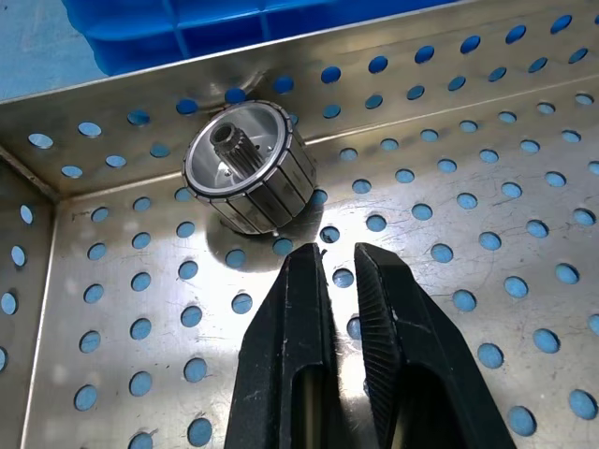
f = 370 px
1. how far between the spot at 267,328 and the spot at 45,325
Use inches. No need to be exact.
About 3 in
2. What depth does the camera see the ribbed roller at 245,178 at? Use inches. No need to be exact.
About 4 in
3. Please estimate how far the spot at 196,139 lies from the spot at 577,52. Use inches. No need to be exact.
About 5 in
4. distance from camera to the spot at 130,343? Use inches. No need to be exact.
About 4 in
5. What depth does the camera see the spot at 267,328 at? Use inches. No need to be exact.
About 3 in
